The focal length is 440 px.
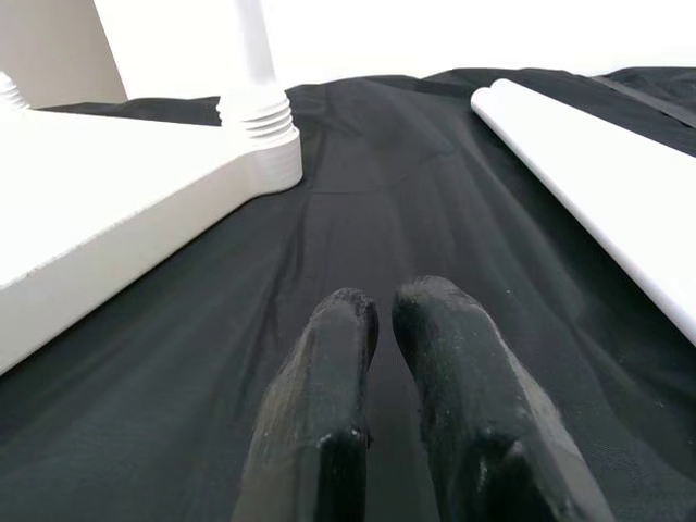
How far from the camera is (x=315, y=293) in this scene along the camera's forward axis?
19.1cm

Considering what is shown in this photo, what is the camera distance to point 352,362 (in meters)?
0.07

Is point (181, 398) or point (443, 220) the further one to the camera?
point (443, 220)

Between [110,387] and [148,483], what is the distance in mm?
48

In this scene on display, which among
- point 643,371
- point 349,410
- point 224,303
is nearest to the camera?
point 349,410

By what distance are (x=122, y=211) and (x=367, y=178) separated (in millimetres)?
145

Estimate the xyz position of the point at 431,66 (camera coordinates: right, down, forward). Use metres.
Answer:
(0.087, -0.192, 0.439)

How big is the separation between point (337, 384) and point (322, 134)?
32.4 centimetres

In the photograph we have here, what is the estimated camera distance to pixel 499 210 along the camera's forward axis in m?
0.23

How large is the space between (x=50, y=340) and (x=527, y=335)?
0.20 metres

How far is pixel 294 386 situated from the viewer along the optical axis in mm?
65

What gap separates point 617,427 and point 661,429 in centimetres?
1.2

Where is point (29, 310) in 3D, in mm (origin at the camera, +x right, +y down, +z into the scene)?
(-130, 22, 178)

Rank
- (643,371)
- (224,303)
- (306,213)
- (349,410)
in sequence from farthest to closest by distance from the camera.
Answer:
(306,213) → (224,303) → (643,371) → (349,410)

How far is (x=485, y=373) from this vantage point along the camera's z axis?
0.06 meters

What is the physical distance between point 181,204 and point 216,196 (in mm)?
24

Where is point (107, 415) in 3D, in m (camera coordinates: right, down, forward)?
(-0.081, 0.054, 0.147)

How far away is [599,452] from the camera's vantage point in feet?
0.39

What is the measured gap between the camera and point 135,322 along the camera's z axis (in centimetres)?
19.1

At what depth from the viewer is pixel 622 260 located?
0.512ft

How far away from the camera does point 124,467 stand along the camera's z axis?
129 millimetres

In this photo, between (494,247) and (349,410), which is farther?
(494,247)

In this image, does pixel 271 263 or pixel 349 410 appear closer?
pixel 349 410
